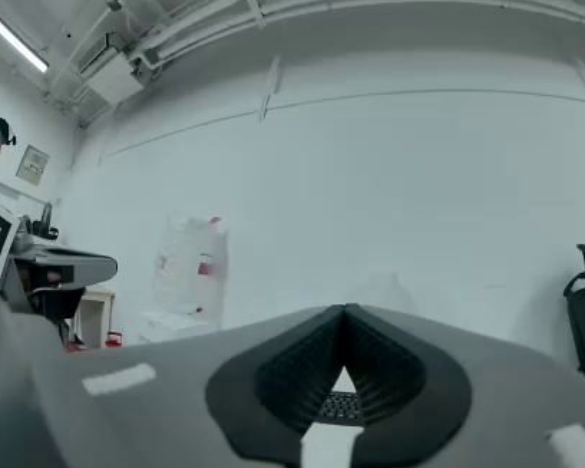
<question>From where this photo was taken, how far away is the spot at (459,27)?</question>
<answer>Approx. 0.902 meters</answer>
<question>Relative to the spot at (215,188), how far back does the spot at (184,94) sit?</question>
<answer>Approx. 0.553 meters</answer>
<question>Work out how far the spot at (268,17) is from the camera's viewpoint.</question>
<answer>Approx. 1.131 meters</answer>
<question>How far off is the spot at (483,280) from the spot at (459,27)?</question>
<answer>Approx. 1.932 meters</answer>
